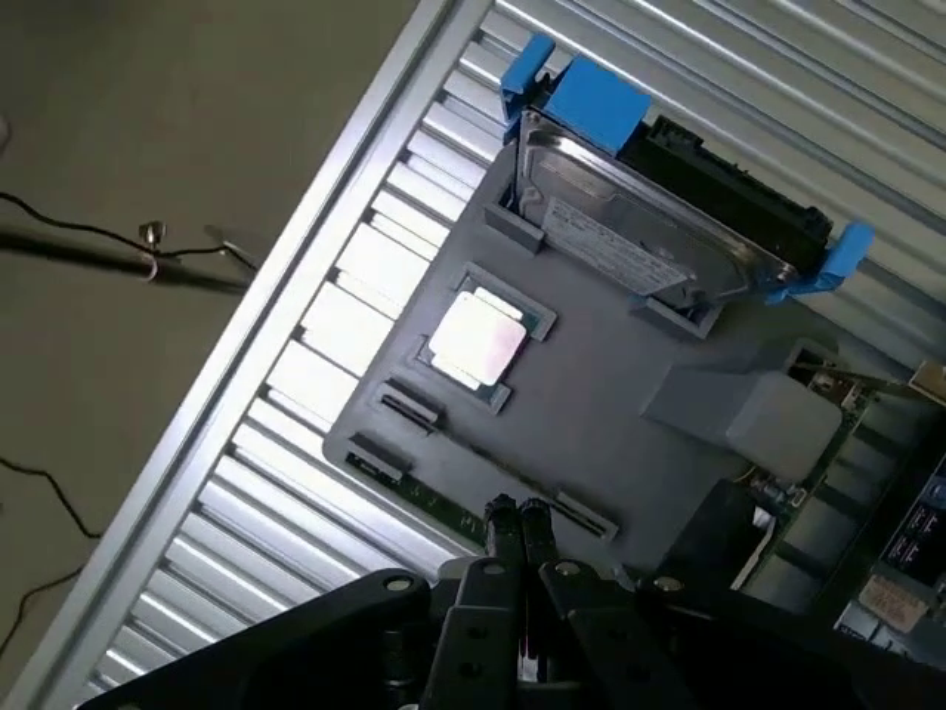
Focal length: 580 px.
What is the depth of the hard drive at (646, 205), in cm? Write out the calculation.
True span ≈ 9.8 cm
Edge pixels: (520, 128), (779, 286)
Span in pixels = sqrt((779 - 520)^2 + (286 - 128)^2) = 303 px
Distance = focal length * true span / span in pixels = 580 * 9.8 / 303 = 18.8 cm
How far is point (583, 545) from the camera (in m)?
0.319
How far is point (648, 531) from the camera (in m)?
0.318
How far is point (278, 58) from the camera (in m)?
1.180
